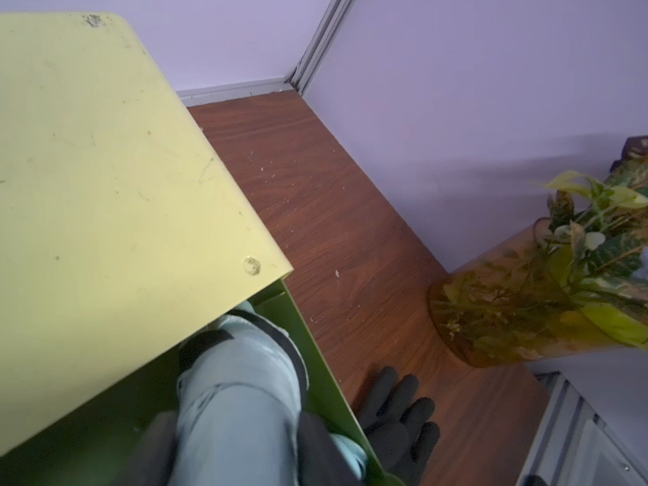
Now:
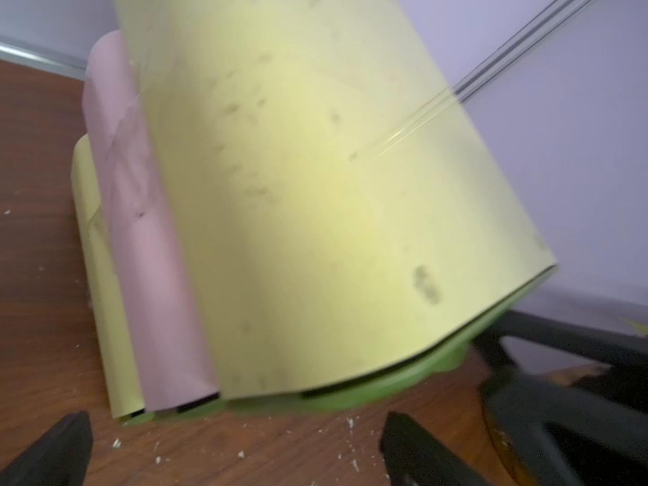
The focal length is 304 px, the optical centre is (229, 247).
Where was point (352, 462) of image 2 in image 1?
hidden
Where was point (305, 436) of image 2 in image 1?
hidden
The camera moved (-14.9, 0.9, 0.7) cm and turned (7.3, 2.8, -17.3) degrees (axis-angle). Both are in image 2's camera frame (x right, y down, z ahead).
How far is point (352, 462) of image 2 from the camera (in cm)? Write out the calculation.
In image 1: hidden, so can't triangulate
Depth: about 31.5 cm
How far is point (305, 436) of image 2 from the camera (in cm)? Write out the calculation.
In image 1: hidden, so can't triangulate
Depth: about 30.0 cm
